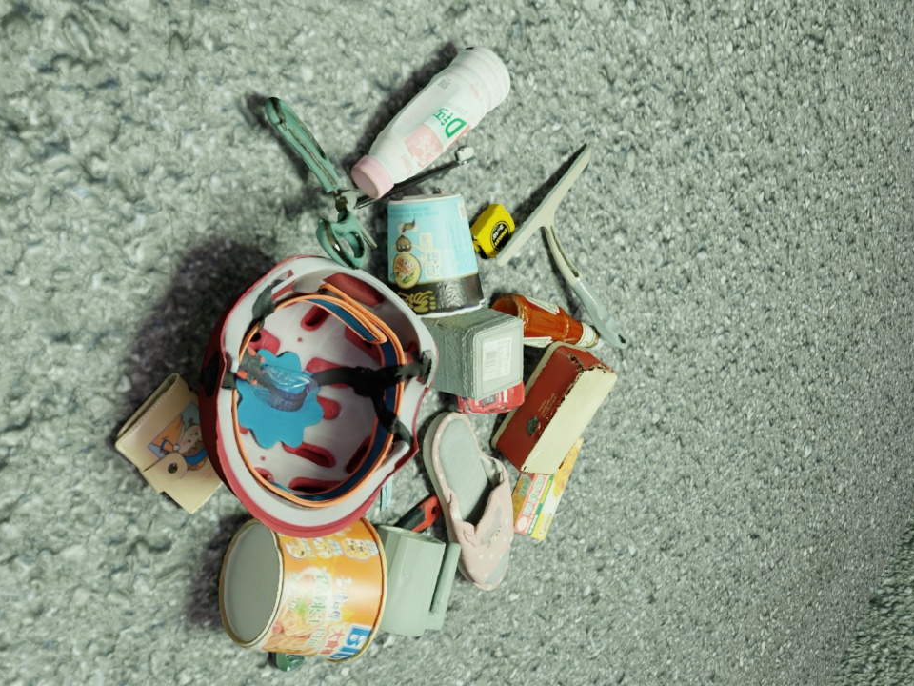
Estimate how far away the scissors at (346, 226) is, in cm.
78.2
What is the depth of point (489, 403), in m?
1.038
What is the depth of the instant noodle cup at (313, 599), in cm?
86.1
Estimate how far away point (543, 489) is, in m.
1.202
